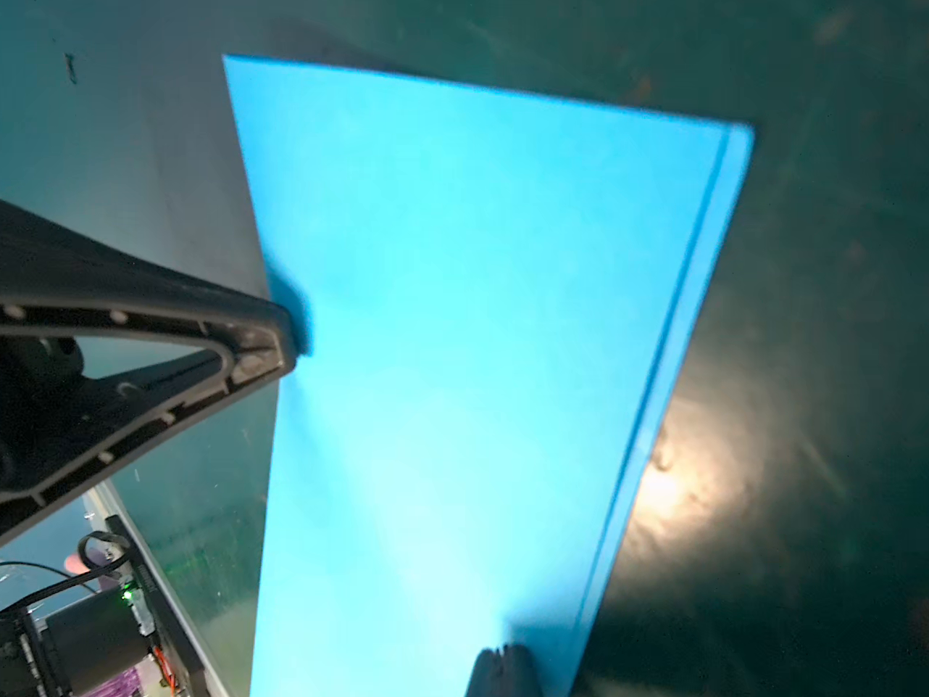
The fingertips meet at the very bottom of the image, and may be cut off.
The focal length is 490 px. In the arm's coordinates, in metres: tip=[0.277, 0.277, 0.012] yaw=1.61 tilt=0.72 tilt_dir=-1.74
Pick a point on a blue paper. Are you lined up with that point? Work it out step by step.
Blue paper: pixel (491, 234)
Spot straight below the gripper: (501, 664)
Offset right in the image ≈ 0.000 m
Offset up in the image ≈ 0.076 m
Image right, in the arm's axes = (cos(yaw), sin(yaw)) = (cos(1.61), sin(1.61)) = (-0.039, 0.999)
Image up, in the arm's axes = (-sin(yaw), cos(yaw)) = (-0.999, -0.039)
Move = offset right × image right + offset up × image up = 0.000 × (-0.039, 0.999) + 0.076 × (-0.999, -0.039) = (-0.076, -0.003) m
Target = tip + move = (0.277, 0.277) + (-0.076, -0.003) = (0.201, 0.274) m
Length of the move = √((-0.076)² + (-0.003)²) = 0.076 m
Lined up (within 0.02 m)? 0.076 ≥ 0.02, so no
